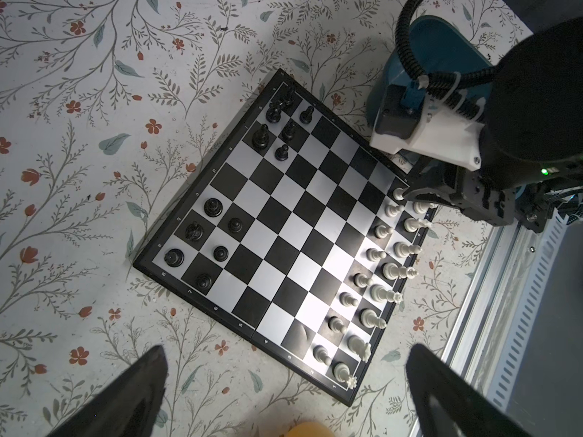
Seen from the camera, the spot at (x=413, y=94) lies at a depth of 7.5in.
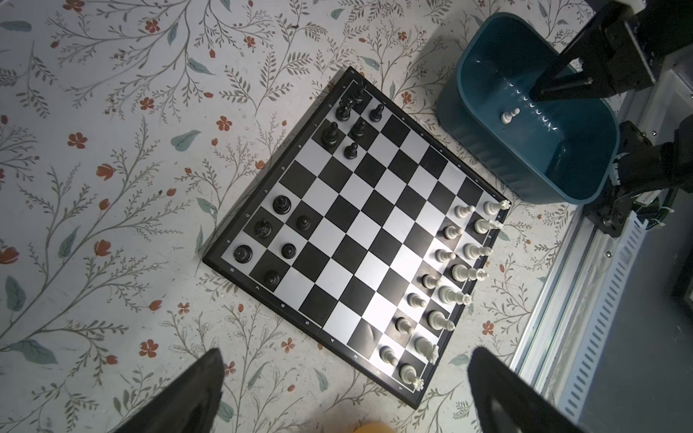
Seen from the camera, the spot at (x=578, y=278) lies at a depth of 15.0in.
